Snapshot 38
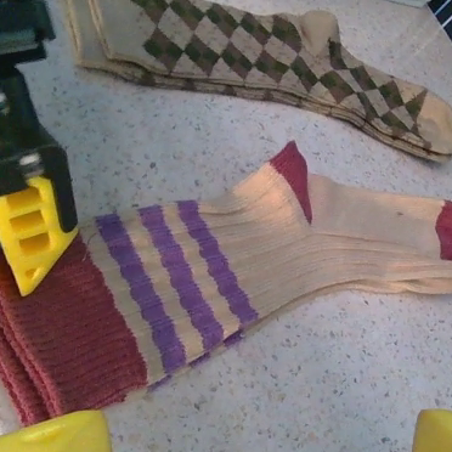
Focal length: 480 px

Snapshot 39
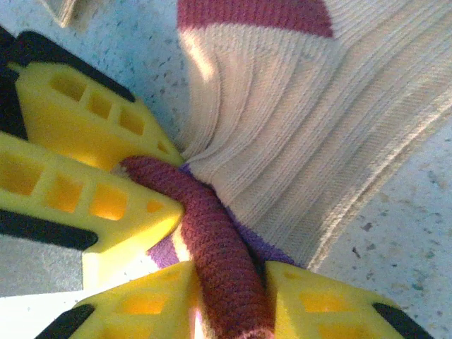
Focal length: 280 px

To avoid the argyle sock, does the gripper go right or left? Left
